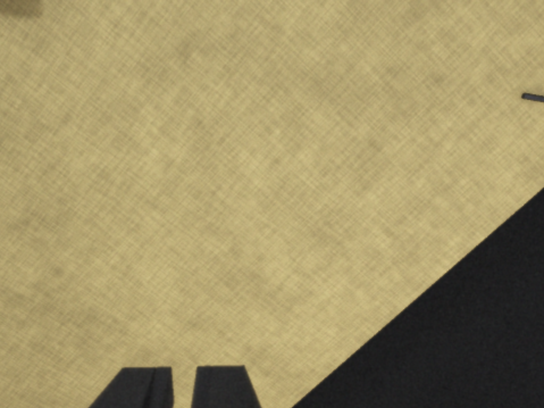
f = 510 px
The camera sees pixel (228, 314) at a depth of 44.3 cm.
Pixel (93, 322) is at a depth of 43.9 cm.
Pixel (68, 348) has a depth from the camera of 44.8 cm.
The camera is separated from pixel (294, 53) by 36.6 cm.
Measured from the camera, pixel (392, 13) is 35.9 cm away.
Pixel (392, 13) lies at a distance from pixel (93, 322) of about 34.3 cm.
